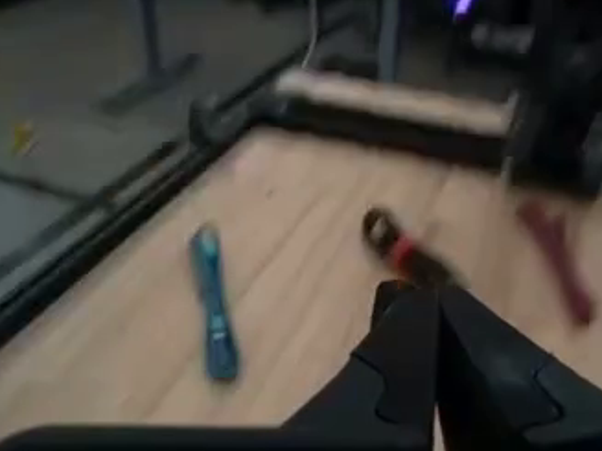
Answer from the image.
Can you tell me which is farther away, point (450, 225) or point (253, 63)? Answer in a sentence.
Of point (450, 225) and point (253, 63), the more remote from the camera is point (253, 63).
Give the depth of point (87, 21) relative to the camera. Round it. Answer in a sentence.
In this image, the depth of point (87, 21) is roughly 3.86 m.
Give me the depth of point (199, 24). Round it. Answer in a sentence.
From the lens, point (199, 24) is about 3.86 m away.
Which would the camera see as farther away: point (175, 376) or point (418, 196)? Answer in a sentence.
Between point (418, 196) and point (175, 376), the one that lies farther from the camera is point (418, 196).
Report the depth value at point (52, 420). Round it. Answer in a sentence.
Point (52, 420) sits 0.41 m from the camera.
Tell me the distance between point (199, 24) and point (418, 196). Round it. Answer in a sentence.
A string stretched from point (199, 24) to point (418, 196) would measure 3.56 m.
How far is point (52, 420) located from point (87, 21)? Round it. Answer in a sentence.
The straight-line distance between point (52, 420) and point (87, 21) is 3.90 m.
